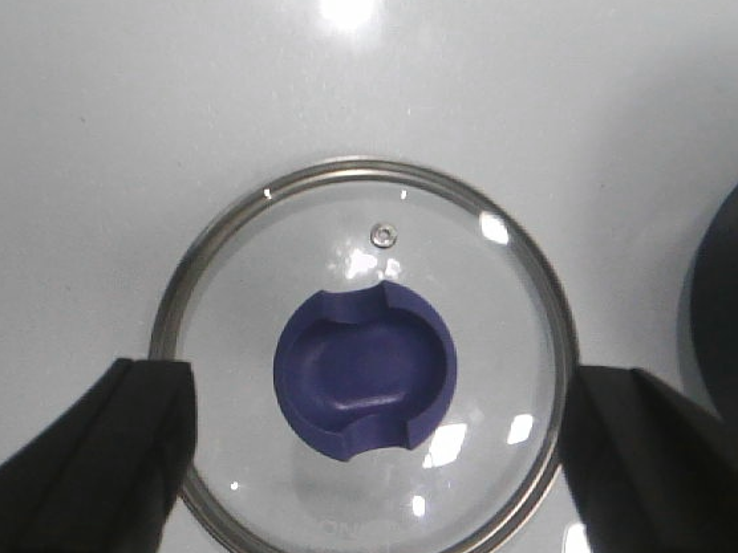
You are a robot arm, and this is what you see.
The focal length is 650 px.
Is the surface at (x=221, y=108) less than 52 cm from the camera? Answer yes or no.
Yes
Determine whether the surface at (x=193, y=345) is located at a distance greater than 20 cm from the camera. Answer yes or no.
Yes
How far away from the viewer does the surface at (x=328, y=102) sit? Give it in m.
The surface at (x=328, y=102) sits about 0.290 m away.
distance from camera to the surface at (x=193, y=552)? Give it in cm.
I'd estimate 26.7 cm.
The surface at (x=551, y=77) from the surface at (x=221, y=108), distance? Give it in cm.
The distance is about 14.9 cm.
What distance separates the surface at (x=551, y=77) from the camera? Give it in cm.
It's roughly 29.2 cm from the lens.
